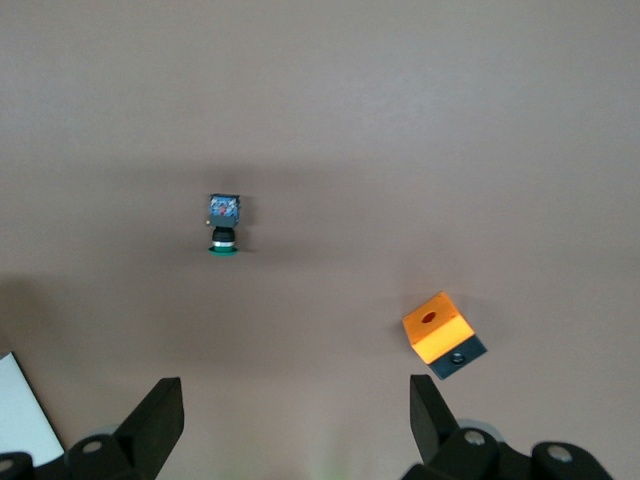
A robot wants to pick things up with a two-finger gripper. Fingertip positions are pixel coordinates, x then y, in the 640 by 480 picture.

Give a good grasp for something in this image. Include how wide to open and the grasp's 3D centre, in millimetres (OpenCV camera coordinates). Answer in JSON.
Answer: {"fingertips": [[203, 219], [247, 224]], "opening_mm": 59, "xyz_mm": [-128, -26, 512]}

